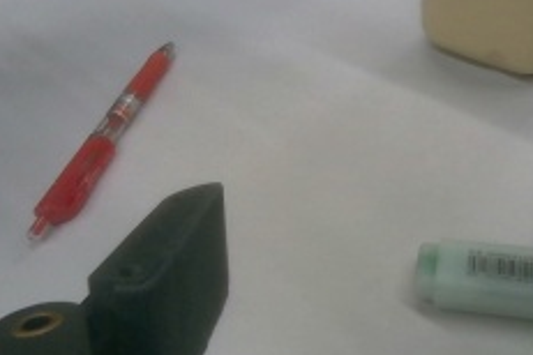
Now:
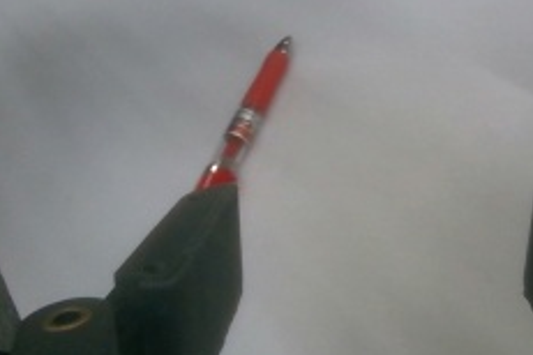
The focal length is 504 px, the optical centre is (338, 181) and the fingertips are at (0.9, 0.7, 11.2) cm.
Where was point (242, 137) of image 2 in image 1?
[123, 116]
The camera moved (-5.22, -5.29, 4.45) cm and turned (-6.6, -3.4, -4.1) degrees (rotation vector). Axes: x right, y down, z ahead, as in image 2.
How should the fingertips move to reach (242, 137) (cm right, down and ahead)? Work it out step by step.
Match in image 1: (123, 116)
Lens distortion: small
Without the rotation = (123, 116) rotated by (6.6, 3.4, 4.1) degrees = (160, 44)
Shift in y = 44 − 137 = -93 px
Pixels from centre = 44 − 181 = -137 px
Depth = (focal length × move down − pixels from centre × move ahead) ÷ shift = (504 × (-5.29) − (-137) × 4.45) ÷ (-93) = (-2666.16 − (-609.65)) ÷ (-93) = -2056.51 ÷ (-93) = 22.1 cm
Right of the camera = (x − centre x) × depth ÷ focal length = (242 − 338) × 22.1 ÷ 504 = -4.2 cm
Down from the camera = (y − centre y) × depth ÷ focal length = (137 − 181) × 22.1 ÷ 504 = -1.9 cm
From the fingertips = (right, down, depth) − fingertips = (-4.2, -1.9, 22.1) − (0.9, 0.7, 11.2) = (-5.1, -2.6, 10.9) cm
Is that point where the fingertips would close? no
